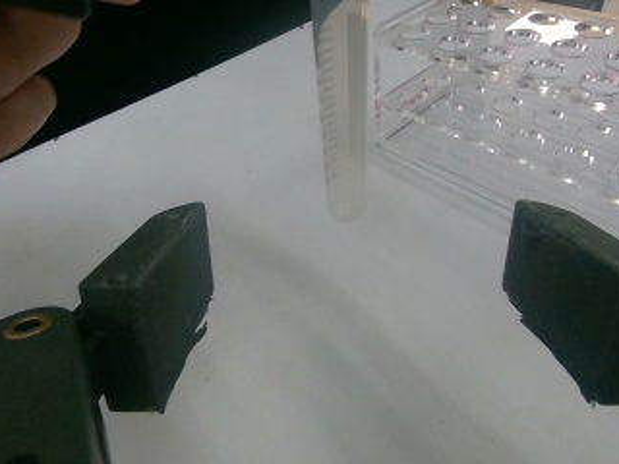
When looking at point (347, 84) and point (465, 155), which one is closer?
point (347, 84)

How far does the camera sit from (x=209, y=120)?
0.320 meters

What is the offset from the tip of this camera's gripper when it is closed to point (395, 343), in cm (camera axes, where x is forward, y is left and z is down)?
(6.5, -2.3, 4.1)

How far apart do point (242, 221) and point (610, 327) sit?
193mm

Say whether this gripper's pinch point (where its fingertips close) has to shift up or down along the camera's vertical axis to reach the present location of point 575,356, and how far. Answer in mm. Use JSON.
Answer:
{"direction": "down", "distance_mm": 18}

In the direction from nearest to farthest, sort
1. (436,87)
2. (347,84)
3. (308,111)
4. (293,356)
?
(347,84) → (293,356) → (436,87) → (308,111)

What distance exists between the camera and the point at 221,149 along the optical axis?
292mm

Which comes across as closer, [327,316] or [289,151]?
[327,316]

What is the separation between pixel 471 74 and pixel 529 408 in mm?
148

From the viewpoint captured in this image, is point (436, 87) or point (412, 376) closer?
point (412, 376)

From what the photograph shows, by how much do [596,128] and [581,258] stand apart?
12.1cm

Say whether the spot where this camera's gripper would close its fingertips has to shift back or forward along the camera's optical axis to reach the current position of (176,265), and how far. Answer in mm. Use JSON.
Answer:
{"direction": "back", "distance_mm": 28}

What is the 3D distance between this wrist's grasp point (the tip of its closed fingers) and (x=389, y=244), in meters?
0.106

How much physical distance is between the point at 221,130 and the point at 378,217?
145mm

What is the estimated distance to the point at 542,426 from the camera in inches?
5.77

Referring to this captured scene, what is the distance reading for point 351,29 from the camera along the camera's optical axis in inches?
4.61

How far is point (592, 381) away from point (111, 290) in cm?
8.7

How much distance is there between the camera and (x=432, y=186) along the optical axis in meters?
0.239

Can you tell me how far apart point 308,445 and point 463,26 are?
20.9cm

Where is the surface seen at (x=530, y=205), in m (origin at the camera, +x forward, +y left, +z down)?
(0.094, -0.051, -0.006)

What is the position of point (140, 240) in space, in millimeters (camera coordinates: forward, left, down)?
(83, 33, 2)

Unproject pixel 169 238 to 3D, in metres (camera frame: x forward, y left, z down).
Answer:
(0.083, 0.027, 0.001)

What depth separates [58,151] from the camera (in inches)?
12.54

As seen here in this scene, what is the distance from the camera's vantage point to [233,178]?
0.880 ft

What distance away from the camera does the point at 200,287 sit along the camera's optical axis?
95 mm

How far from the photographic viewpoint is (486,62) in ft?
0.628

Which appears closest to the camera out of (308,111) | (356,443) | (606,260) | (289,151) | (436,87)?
(606,260)
